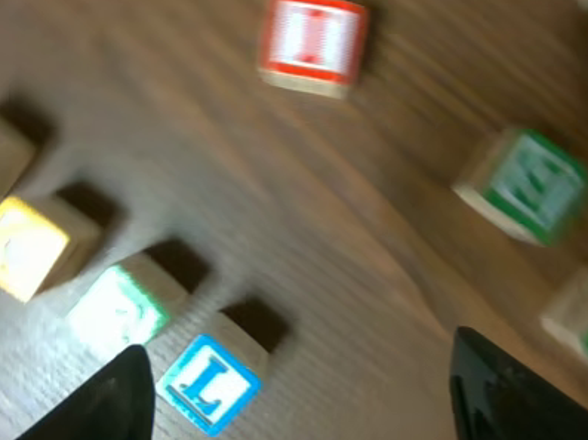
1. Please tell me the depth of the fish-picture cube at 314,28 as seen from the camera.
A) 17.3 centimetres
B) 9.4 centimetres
A
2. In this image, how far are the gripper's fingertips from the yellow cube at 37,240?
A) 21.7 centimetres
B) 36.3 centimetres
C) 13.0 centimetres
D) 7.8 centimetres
C
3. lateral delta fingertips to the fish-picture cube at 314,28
Right by 0.9 centimetres.
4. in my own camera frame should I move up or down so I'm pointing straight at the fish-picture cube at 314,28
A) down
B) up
B
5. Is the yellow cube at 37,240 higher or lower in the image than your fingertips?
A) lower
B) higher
B
